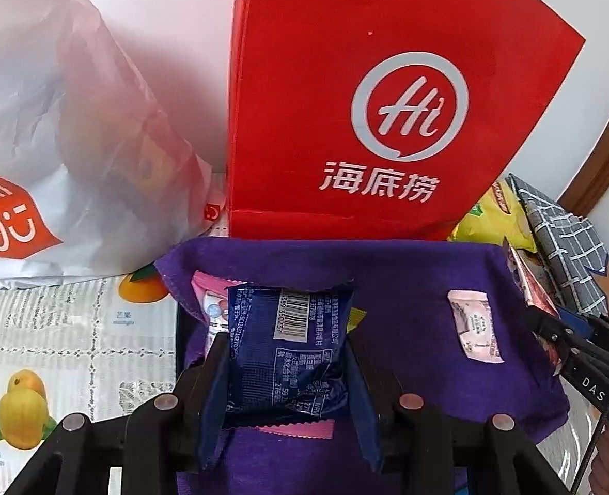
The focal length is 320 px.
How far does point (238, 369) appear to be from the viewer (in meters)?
0.099

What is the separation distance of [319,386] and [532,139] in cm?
50.6

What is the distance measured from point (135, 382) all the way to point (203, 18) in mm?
293

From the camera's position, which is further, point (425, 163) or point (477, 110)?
point (425, 163)

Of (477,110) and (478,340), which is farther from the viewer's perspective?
(478,340)

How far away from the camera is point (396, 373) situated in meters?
0.229

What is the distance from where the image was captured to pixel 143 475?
0.146ft

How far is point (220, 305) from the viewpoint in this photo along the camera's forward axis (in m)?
0.162

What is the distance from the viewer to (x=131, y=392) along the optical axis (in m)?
0.180

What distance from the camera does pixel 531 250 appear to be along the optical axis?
1.201ft

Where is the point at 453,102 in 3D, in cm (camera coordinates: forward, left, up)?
(17.9, -10.0, 9.7)

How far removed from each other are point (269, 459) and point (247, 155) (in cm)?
19.9

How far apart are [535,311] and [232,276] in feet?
0.794

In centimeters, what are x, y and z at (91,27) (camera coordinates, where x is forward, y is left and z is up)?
(11.2, 11.3, 12.3)

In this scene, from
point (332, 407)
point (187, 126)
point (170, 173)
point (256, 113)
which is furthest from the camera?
point (187, 126)

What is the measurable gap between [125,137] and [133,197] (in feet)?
0.128

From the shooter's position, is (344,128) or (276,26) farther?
(344,128)

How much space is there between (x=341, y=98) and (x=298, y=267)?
5.36 inches

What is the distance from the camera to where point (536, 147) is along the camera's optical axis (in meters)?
0.398

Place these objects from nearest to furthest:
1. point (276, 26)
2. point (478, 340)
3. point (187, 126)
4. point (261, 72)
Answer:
point (276, 26), point (261, 72), point (478, 340), point (187, 126)

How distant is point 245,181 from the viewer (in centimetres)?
21.5

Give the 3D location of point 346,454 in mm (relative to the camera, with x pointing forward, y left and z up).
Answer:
(184, -31, -142)

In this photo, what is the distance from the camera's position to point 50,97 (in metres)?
0.097
